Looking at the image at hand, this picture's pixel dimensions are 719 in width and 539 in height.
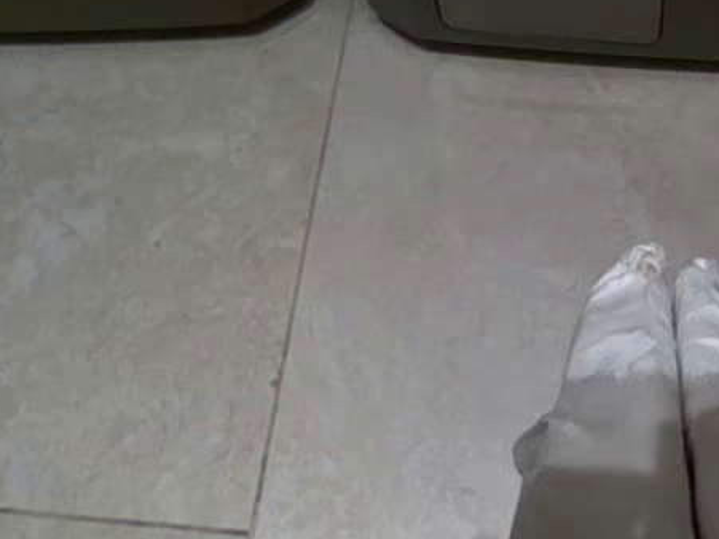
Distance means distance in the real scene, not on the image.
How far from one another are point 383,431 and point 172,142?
285 millimetres

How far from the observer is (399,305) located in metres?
0.746

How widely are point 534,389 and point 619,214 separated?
0.146 meters

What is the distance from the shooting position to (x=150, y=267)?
31.39 inches

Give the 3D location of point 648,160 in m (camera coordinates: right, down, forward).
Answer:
(0.215, -0.082, 0.753)

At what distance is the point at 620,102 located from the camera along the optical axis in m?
0.777

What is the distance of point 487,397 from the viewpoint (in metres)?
0.705

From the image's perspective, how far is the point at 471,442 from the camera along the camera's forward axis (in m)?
0.694

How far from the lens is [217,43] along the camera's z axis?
866 mm

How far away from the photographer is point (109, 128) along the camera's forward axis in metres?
0.853

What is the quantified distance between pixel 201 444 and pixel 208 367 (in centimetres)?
5.5

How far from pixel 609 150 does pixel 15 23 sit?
460 mm

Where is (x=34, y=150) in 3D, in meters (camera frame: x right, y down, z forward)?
(-0.237, -0.087, 0.858)

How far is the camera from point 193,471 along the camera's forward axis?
728 mm

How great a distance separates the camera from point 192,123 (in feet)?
2.760

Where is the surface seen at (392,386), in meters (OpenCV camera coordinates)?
(0.026, 0.081, 0.722)

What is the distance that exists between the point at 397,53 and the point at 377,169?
103mm

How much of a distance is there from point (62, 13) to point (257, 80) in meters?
0.147
